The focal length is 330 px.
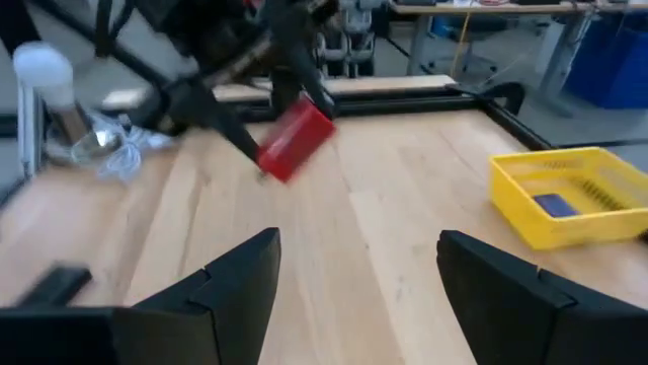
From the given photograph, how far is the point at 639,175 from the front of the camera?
0.354 metres

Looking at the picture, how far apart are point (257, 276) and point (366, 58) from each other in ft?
7.303

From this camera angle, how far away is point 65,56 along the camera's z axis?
0.447 metres

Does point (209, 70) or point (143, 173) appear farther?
point (143, 173)

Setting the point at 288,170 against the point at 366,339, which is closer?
the point at 288,170

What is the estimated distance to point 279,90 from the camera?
553 millimetres

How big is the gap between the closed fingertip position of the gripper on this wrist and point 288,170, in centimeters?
12.7

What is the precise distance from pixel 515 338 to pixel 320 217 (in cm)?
31.8

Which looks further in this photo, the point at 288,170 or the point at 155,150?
the point at 155,150

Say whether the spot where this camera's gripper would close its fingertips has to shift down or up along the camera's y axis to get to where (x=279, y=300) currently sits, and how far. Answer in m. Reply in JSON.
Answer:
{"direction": "down", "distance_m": 0.086}

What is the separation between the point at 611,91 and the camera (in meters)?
2.487

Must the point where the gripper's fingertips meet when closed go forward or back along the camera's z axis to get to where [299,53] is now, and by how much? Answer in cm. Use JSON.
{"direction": "forward", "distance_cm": 11.9}

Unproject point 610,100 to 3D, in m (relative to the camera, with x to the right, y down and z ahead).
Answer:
(2.235, -0.657, 2.534)

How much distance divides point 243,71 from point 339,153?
0.254 meters

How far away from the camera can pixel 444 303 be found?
0.293 metres

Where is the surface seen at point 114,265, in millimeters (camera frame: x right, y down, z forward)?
(-211, 81, 323)

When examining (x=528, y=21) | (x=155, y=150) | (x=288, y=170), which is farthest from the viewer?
(x=528, y=21)

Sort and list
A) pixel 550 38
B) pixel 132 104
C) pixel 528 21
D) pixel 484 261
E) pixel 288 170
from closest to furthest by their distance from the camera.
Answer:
pixel 484 261 → pixel 288 170 → pixel 132 104 → pixel 550 38 → pixel 528 21

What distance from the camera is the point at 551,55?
8.748 feet

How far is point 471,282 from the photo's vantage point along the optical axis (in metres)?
0.083

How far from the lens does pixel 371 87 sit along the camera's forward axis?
658 millimetres

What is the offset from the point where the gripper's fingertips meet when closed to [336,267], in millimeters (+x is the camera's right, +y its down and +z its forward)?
(0, 64, 216)

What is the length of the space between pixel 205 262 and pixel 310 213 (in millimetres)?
127

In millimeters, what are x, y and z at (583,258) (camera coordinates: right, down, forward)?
(267, 76, 333)

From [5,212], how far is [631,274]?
2.248 ft

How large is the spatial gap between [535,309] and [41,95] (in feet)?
2.028

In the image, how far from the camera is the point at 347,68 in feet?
7.079
